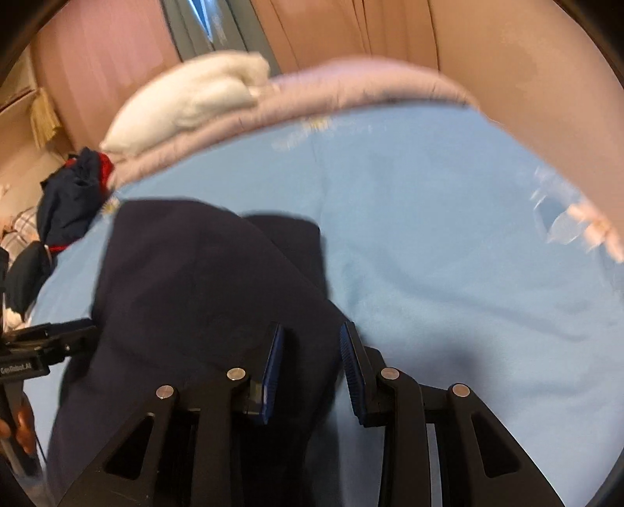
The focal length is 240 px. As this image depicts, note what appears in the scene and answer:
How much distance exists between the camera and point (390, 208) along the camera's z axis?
18.3 centimetres

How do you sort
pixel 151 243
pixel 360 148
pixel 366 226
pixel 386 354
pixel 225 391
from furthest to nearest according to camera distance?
pixel 360 148 → pixel 366 226 → pixel 151 243 → pixel 386 354 → pixel 225 391

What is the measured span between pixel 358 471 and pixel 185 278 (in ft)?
0.446

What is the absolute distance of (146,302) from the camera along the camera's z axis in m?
0.122

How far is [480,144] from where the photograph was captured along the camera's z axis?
8.53 inches

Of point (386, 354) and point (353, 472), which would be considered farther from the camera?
point (386, 354)

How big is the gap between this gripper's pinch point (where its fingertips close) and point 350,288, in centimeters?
3.8

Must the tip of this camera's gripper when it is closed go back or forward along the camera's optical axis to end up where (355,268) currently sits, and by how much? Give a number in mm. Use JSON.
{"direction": "forward", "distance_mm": 27}

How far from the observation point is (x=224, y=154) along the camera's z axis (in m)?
0.390

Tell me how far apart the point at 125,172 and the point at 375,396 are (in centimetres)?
72.3

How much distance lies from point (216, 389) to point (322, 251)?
126 millimetres

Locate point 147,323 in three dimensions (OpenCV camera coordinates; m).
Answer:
(-0.094, 0.032, 0.116)

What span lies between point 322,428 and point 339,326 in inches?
1.99

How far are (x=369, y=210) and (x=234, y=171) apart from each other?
226 millimetres

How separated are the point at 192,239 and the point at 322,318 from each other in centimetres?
9.1

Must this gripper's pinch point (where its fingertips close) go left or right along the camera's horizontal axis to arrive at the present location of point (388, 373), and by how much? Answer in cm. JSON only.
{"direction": "right", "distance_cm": 2.5}

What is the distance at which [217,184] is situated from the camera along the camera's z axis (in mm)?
307

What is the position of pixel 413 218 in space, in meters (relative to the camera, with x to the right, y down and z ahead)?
(0.078, -0.037, 0.169)

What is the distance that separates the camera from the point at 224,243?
0.135 meters

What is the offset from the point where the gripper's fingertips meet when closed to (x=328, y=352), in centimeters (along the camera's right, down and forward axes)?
(0.8, 0.2, -2.2)

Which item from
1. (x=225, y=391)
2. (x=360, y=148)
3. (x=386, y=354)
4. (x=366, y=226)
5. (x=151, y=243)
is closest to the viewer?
(x=225, y=391)

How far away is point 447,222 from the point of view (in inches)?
6.18

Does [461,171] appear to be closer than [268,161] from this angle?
Yes

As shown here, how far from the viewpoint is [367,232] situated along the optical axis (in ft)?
0.567

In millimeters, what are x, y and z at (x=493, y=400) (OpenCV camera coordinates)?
(89, 64, 79)

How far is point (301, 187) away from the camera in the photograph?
0.787 feet

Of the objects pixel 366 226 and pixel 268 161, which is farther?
pixel 268 161
